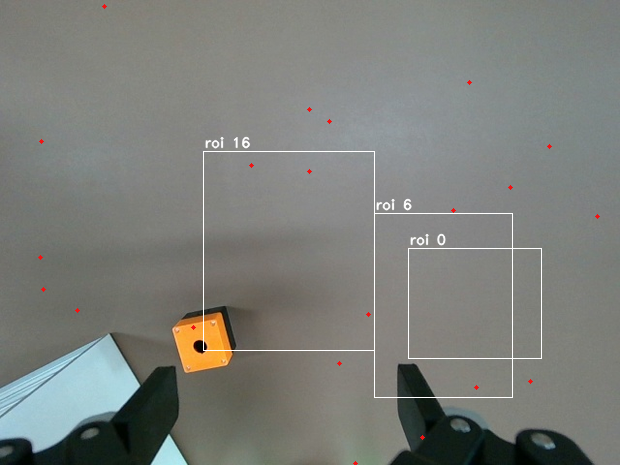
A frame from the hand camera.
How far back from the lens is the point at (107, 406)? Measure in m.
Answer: About 0.571 meters from the camera.
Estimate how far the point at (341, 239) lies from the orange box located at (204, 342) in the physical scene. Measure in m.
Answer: Roughly 0.272 meters in a straight line.
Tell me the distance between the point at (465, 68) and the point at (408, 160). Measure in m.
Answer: Roughly 0.161 meters in a straight line.
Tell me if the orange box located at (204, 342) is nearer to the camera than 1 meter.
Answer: Yep.
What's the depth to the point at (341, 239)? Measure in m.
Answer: The point at (341, 239) sits about 0.618 meters away.
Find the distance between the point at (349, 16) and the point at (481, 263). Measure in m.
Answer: Close to 0.443 meters.
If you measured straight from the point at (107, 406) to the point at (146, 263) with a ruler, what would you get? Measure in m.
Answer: About 0.227 meters apart.
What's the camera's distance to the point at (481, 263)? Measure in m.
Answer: Approximately 0.619 meters.
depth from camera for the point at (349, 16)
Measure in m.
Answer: Maybe 0.560 meters.
